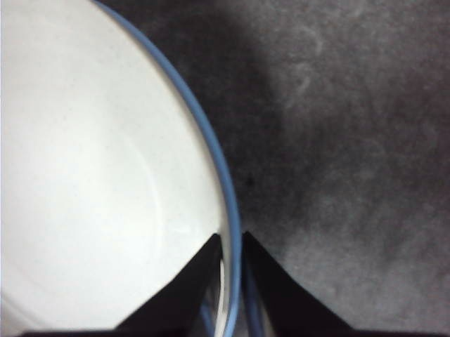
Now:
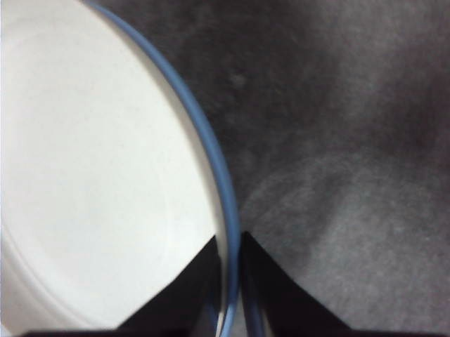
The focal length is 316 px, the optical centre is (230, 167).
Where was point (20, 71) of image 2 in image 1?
out of view
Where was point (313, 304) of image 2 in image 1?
on the gripper
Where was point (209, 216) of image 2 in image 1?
moved
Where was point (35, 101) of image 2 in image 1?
out of view
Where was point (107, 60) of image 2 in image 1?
out of view
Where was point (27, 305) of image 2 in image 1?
out of view
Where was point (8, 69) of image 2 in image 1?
out of view
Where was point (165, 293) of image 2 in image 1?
on the gripper
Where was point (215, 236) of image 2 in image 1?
moved
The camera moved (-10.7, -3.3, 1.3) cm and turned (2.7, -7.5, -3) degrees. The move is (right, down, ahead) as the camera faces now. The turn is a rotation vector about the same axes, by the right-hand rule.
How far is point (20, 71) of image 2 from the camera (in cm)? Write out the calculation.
In image 1: out of view, so can't triangulate
Depth by eye ~ 15.8 cm
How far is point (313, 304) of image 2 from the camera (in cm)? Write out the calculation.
In image 1: it moves with the camera, so can't triangulate
Depth by eye ~ 7.5 cm
